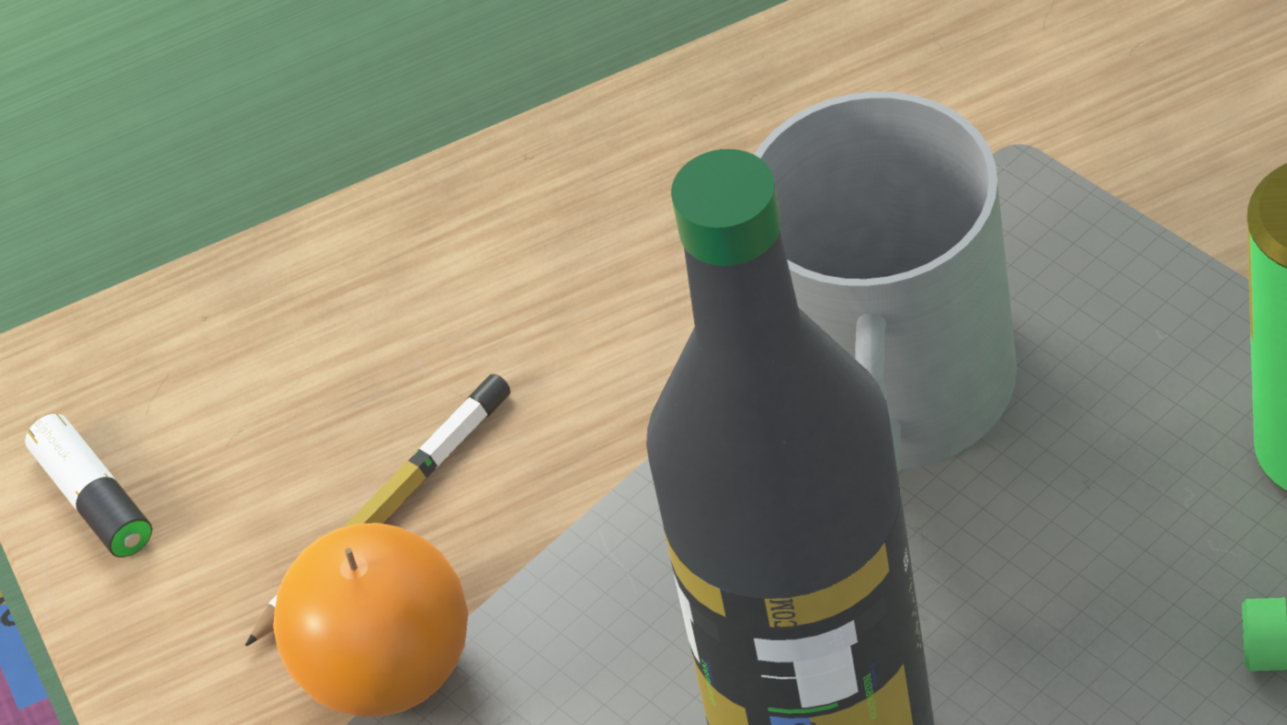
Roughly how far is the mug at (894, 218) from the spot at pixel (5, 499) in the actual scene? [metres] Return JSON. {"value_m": 0.35}
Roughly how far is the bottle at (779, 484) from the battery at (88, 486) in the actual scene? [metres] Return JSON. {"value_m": 0.37}
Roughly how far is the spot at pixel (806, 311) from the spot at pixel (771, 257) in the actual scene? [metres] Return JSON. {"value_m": 0.24}
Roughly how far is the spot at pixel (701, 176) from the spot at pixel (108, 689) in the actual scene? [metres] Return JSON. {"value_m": 0.40}
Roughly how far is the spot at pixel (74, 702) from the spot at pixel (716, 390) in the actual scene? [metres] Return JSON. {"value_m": 0.35}
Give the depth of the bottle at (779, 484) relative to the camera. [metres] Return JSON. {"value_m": 1.22}
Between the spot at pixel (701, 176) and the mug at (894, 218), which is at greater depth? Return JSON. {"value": "mug at (894, 218)"}
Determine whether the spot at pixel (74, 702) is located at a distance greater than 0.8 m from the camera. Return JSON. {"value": true}
